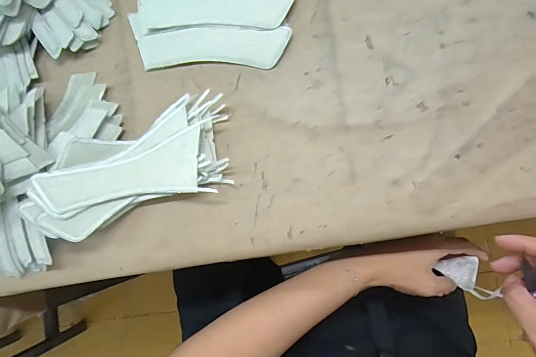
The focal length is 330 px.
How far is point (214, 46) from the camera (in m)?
0.34
